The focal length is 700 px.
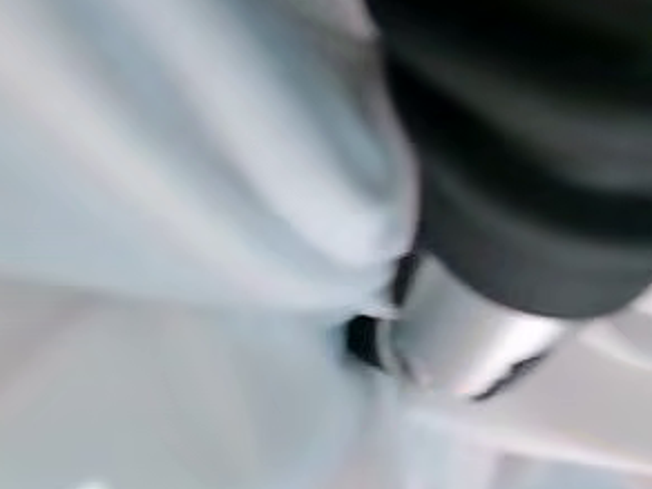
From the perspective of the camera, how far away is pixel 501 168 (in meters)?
0.067

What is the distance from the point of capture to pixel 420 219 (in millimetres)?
78

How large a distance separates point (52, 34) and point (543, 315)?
58 millimetres

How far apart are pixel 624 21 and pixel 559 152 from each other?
11 mm

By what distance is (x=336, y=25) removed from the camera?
73 millimetres

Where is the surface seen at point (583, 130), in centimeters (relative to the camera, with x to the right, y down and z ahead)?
(2.1, -0.9, 6.3)

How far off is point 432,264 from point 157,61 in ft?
0.122

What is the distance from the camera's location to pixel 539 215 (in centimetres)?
6.7

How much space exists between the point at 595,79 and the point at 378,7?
0.065ft

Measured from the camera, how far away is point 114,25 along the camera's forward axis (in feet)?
0.219

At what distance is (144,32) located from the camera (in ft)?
0.222

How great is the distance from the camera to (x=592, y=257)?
69 millimetres

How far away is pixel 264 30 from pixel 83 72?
1.8 centimetres

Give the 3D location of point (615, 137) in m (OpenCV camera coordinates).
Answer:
(0.023, -0.008, 0.062)

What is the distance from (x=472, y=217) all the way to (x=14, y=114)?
46 mm

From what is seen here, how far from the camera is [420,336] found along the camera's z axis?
90 millimetres

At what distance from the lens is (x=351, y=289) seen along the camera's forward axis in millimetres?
82

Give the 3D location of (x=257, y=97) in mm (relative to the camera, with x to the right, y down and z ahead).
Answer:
(-7, -14, 72)
